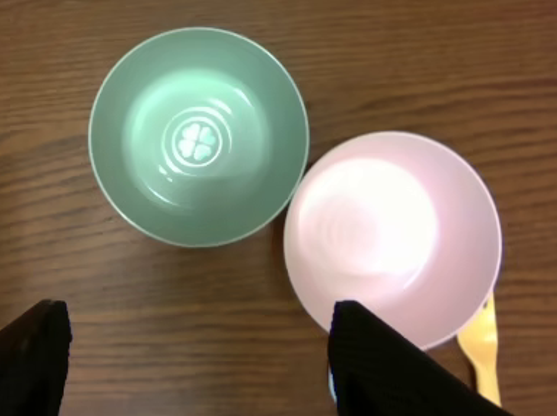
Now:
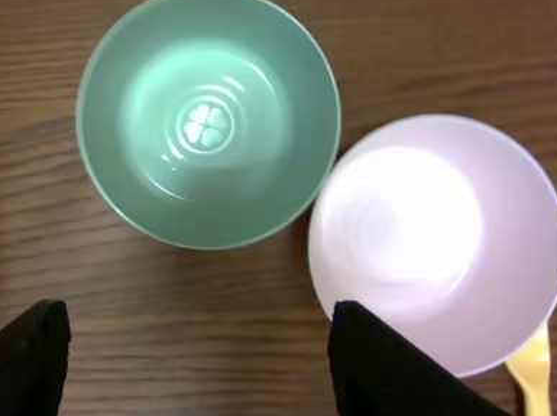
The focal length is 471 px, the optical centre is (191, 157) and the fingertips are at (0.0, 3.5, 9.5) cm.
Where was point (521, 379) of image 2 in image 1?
[473, 357]
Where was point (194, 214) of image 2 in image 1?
[187, 218]
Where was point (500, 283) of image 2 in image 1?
[450, 275]
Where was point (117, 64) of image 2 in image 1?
[121, 91]
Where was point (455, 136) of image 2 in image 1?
[409, 149]
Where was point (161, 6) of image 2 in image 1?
[158, 43]
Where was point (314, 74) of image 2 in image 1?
[287, 98]
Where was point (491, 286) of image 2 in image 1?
[443, 278]
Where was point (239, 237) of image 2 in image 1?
[226, 237]
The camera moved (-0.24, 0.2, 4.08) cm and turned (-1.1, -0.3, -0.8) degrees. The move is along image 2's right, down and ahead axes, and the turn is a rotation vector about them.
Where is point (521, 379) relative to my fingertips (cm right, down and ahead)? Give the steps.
In image 1: (473, 357)
Lens distortion: small
Corrected for the turn = (473, 357) rotated by (1.1, 0.3, 0.8) degrees = (471, 351)
Disparity in x = 471 − 521 = -50 px
Pixels from centre = 471 − 191 = 280 px
Depth = (focal length × move right − pixels from centre × move ahead) ÷ disparity = (471 × (-0.24) − 280 × 4.08) ÷ (-50) = (-113.04 − 1142.4) ÷ (-50) = -1255.44 ÷ (-50) = 25.1 cm
Right of the camera ≈ 17.9 cm
Down from the camera ≈ 12.0 cm
From the fingertips = (right, down, depth) − fingertips = (17.9, 12.0, 25.1) − (0.0, 3.5, 9.5) = (17.9, 8.5, 15.6) cm
Would closing now pinch that exact spot? no
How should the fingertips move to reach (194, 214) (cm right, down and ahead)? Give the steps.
In image 1: (187, 218)
Lens distortion: small
Corrected for the turn = (187, 218) rotated by (1.1, 0.3, 0.8) degrees = (189, 209)
Disparity in x = 189 − 194 = -5 px, too small to triangulate
Depth ≈ 24.7 cm
Right of the camera = (x − centre x) × depth ÷ focal length = (194 − 191) × 24.7 ÷ 471 = 0.2 cm
Down from the camera = (y − centre y) × depth ÷ focal length = (214 − 157) × 24.7 ÷ 471 = 3.0 cm
From the fingertips = (right, down, depth) − fingertips = (0.2, 3.0, 24.7) − (0.0, 3.5, 9.5) = (0.2, -0.5, 15.2) cm
Would closing now pinch that exact spot? no
